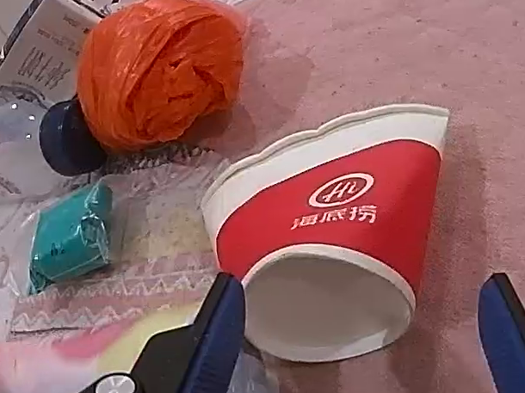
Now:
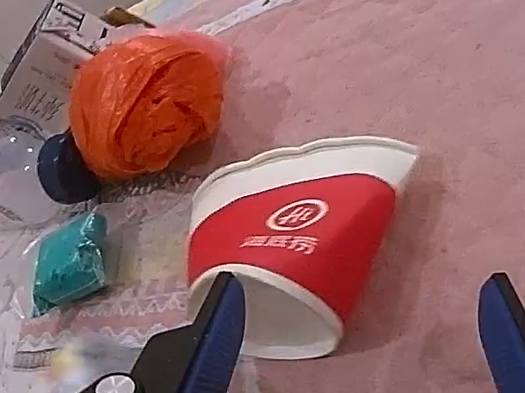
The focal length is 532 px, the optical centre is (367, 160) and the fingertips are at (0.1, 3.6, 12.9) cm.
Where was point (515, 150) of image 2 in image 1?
out of view
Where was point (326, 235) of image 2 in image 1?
[369, 206]
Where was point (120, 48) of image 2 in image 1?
[136, 8]
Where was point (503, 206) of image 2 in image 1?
out of view
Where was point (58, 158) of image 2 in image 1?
[63, 126]
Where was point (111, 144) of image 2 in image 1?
[122, 110]
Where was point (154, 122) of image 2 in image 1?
[171, 85]
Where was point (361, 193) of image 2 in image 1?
[408, 164]
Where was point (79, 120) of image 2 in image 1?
[88, 85]
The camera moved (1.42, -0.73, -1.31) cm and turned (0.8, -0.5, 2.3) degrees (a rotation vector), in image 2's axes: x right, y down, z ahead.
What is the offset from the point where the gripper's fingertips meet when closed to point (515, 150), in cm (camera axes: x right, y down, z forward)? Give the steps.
Same point in image 1: out of view, so can't triangulate
Depth ~ 19.1 cm
Right of the camera ~ 5.5 cm
Down from the camera ~ -0.4 cm
From the fingertips = (right, down, depth) - fingertips = (5.5, -0.4, 19.1) - (0.1, 3.6, 12.9) = (5.4, -4.0, 6.2) cm
Would closing now pinch that exact spot? no
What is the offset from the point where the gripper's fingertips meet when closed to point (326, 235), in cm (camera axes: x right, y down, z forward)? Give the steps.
Same point in image 1: (369, 206)
Lens distortion: small
Corrected for the turn = (369, 206) rotated by (-0.8, 0.5, -2.3) degrees = (376, 213)
Disparity in x = 376 - 326 = 50 px
Pixels from centre = 376 - 367 = 9 px
Depth = (focal length * move right - pixels from centre * move ahead) / disparity = (532 * 1.42 - 9 * (-1.31)) / 50 = (755.44 - (-11.79)) / 50 = 767.23 / 50 = 15.3 cm
Right of the camera = (x - centre x) * depth / focal length = (326 - 367) * 15.3 / 532 = -1.2 cm
Down from the camera = (y - centre y) * depth / focal length = (235 - 160) * 15.3 / 532 = 2.2 cm
From the fingertips = (right, down, depth) - fingertips = (-1.2, 2.2, 15.3) - (0.1, 3.6, 12.9) = (-1.3, -1.4, 2.4) cm
Would closing now pinch that exact spot? no
